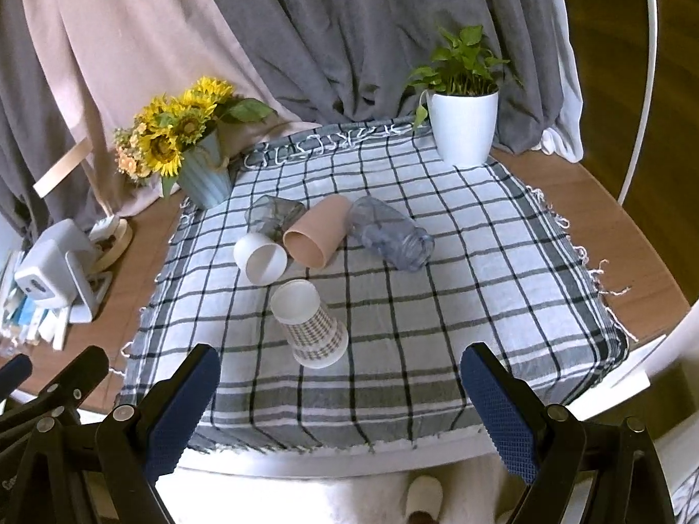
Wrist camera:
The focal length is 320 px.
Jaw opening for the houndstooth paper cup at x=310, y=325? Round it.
around 5 centimetres

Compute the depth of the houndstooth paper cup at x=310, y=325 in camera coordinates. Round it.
around 31 centimetres

